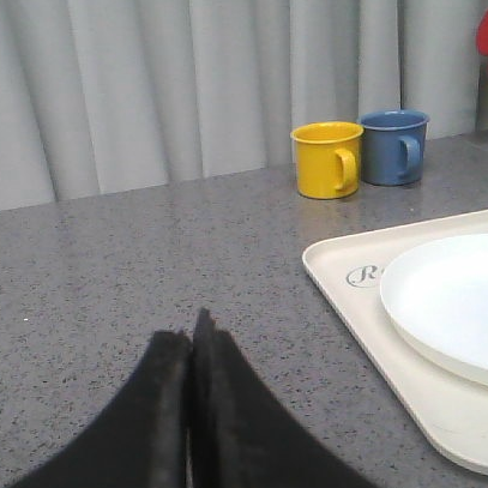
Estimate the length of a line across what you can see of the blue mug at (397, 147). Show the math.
Physical size ≈ 6.3 cm
Edges: (362, 147), (423, 147)
Apparent size = 423 − 362 = 61 px
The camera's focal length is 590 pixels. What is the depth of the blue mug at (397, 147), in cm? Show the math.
Depth = focal length × physical size ÷ apparent size = 590 × 6.3 ÷ 61 = 60.9 cm
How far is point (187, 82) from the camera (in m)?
0.726
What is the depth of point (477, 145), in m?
0.746
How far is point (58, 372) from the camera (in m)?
0.418
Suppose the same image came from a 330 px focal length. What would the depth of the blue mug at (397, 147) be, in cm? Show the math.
Depth = focal length × physical size ÷ apparent size = 330 × 6.3 ÷ 61 = 34.1 cm
